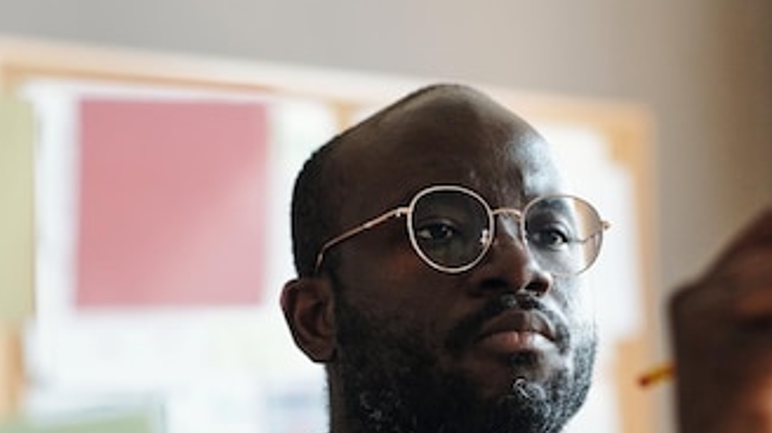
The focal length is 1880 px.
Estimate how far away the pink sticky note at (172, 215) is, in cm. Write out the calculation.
Endpoints: (172, 99), (172, 306)
Physical span ≈ 9.2 cm
Span in pixels = 306 - 99 = 207 px
Distance = focal length × physical span / span in pixels = 1880 × 9.2 / 207 = 83.6 cm
